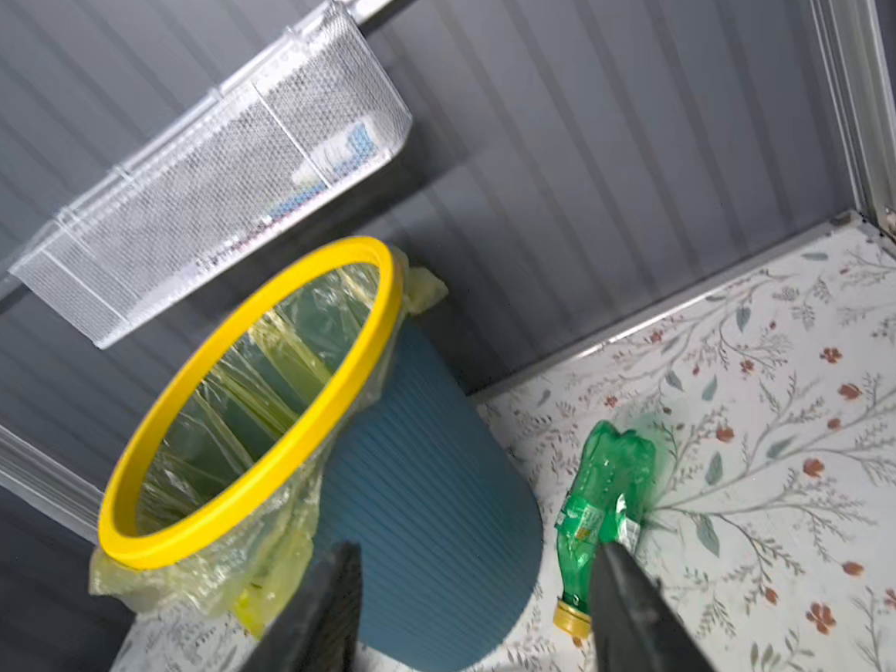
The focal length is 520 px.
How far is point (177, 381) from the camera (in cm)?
48.0
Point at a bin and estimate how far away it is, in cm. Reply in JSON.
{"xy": [352, 448], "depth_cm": 33.4}
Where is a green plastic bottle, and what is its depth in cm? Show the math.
Position in the image: (609, 493)
Opposite edges: (558, 516), (635, 545)
Span in pixels = sqrt((635 - 558)^2 + (545 - 516)^2) = 82 px
True span: about 6.6 cm
Depth = focal length * true span / span in pixels = 520 * 6.6 / 82 = 41.9 cm
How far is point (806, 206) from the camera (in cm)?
60.3
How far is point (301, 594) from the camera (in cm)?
7.8
